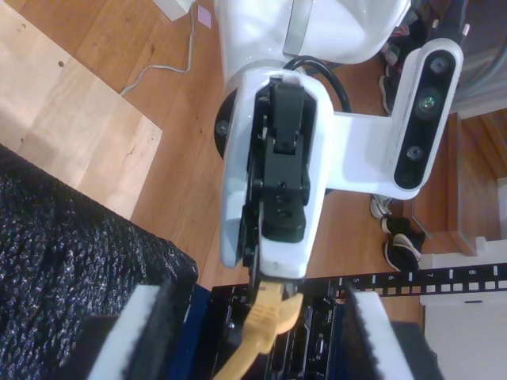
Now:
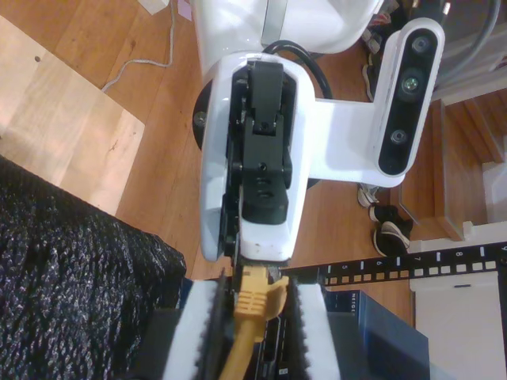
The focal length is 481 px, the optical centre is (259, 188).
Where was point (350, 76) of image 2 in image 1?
[366, 87]
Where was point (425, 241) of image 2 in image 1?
[436, 255]
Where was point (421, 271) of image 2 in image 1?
[433, 287]
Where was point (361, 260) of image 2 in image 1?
[373, 274]
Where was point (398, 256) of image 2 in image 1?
[410, 272]
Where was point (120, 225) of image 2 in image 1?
[135, 229]
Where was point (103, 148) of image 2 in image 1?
[121, 153]
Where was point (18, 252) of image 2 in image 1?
[35, 253]
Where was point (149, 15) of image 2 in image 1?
[169, 21]
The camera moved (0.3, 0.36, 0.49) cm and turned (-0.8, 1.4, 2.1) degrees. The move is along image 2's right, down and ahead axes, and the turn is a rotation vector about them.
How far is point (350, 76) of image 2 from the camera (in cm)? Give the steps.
Same point in image 1: (366, 87)
Lens distortion: small
With the camera's turn undone = (366, 87) rotated by (0.8, -1.4, -2.1) degrees = (350, 77)
Parallax in y = 77 - 76 = 1 px, too small to triangulate
Depth ≈ 317.4 cm
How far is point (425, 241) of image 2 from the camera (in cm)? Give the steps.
Same point in image 1: (436, 255)
Lens distortion: small
With the camera's turn undone = (436, 255) rotated by (0.8, -1.4, -2.1) degrees = (425, 241)
Parallax in x = 425 - 425 = 0 px, too small to triangulate
Depth ≈ 341.7 cm
